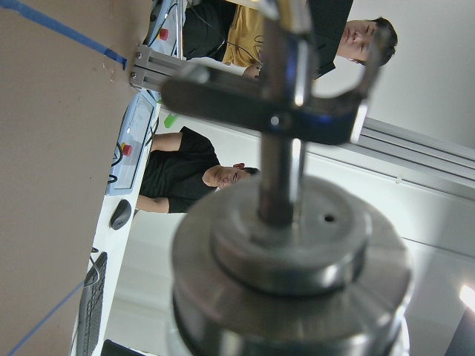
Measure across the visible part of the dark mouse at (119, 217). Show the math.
Physical span ≈ 9.4 cm
Edges: (113, 229), (128, 202)
Span in pixels = sqrt((128 - 113)^2 + (229 - 202)^2) = 31 px
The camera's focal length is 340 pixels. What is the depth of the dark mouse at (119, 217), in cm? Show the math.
Distance from the camera = focal length * physical span / span in pixels = 340 * 9.4 / 31 = 103.1 cm
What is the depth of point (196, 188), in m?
1.917
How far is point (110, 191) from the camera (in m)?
0.877
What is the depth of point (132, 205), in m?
1.266
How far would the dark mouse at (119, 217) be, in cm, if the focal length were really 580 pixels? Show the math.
Distance from the camera = focal length * physical span / span in pixels = 580 * 9.4 / 31 = 175.9 cm
